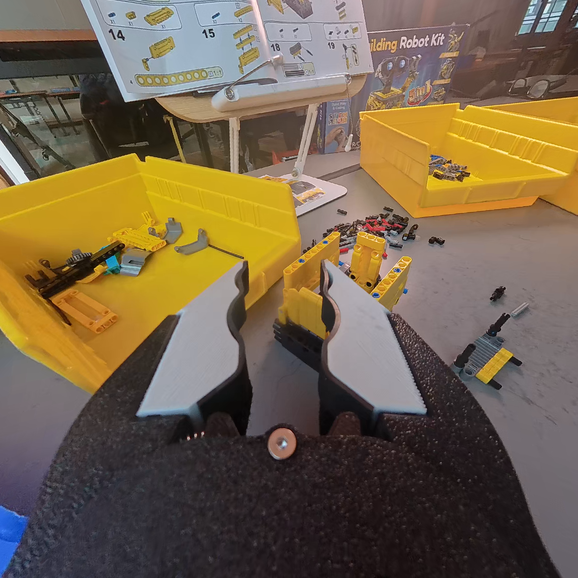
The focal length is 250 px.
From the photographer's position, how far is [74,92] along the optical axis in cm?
377.0

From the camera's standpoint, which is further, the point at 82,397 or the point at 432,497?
the point at 82,397

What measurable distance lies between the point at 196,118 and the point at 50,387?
0.302 metres

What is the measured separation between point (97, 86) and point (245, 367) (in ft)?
8.540

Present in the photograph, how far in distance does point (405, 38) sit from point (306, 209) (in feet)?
1.547

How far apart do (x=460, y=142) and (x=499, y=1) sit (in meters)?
0.568

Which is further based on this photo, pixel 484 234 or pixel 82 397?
pixel 484 234

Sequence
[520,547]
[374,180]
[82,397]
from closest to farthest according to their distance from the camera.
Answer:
[520,547], [82,397], [374,180]

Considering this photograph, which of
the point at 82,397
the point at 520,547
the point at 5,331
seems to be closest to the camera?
the point at 520,547

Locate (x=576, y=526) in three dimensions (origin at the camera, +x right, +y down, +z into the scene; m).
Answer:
(0.150, 0.124, 0.128)

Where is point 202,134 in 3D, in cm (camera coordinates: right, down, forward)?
(-61.4, -110.7, 174.8)

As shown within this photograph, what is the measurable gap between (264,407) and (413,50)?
2.522ft

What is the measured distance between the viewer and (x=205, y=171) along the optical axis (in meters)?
0.285

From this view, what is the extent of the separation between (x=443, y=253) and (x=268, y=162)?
202.7 cm

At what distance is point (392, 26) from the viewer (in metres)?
0.540

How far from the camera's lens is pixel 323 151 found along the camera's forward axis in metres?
0.651

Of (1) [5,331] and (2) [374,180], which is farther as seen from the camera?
(2) [374,180]

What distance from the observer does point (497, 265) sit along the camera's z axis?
283mm

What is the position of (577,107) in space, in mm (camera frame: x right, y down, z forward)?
(561, -352, 474)

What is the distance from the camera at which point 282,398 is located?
187 millimetres

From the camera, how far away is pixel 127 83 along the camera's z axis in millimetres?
237

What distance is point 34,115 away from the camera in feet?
12.257

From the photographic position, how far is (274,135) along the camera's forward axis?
5.293 ft
